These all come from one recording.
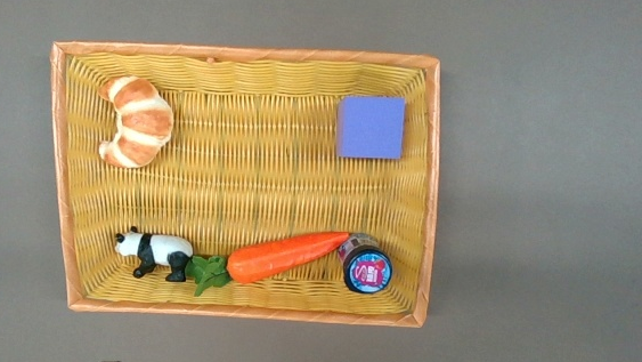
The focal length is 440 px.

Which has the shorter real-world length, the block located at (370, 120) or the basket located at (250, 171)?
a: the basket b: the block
b
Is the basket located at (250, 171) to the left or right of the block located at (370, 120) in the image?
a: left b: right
a
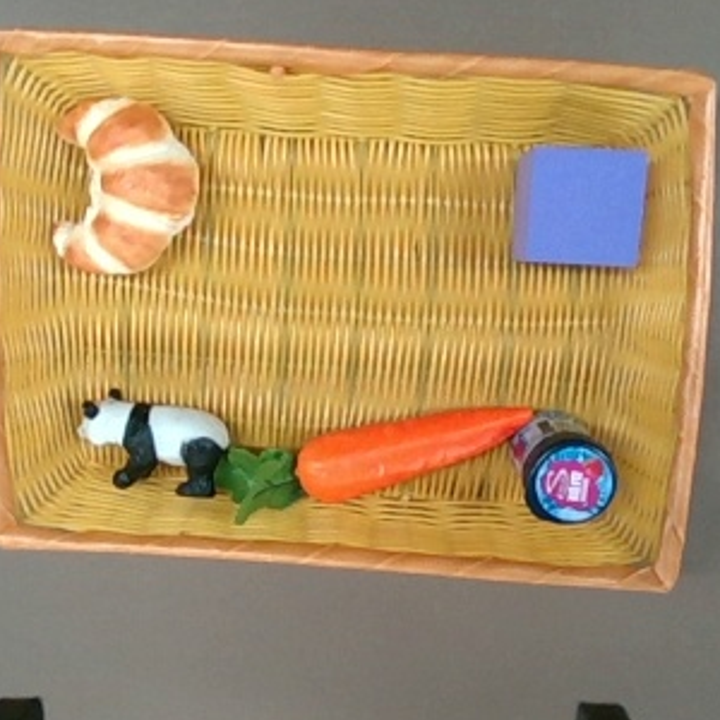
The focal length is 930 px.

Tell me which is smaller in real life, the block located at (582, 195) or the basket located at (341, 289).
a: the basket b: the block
b
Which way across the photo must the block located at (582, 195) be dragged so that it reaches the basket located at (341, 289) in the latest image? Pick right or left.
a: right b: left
b
